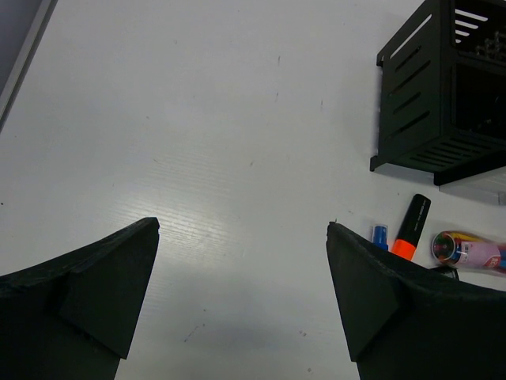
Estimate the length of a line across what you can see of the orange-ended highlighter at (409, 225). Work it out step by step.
Real span ≈ 2.5 cm
Endpoints: (402, 223), (421, 229)
Span in pixels = √((421 − 402)² + (229 − 223)²) = 20 px
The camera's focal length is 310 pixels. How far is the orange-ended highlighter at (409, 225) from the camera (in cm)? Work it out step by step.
Distance = focal length × real span / span in pixels = 310 × 2.5 / 20 = 38.8 cm
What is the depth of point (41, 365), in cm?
7.3
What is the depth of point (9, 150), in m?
0.347
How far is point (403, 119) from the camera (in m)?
0.363
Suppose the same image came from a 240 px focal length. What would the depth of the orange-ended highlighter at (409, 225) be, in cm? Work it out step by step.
Distance = focal length × real span / span in pixels = 240 × 2.5 / 20 = 30.0 cm
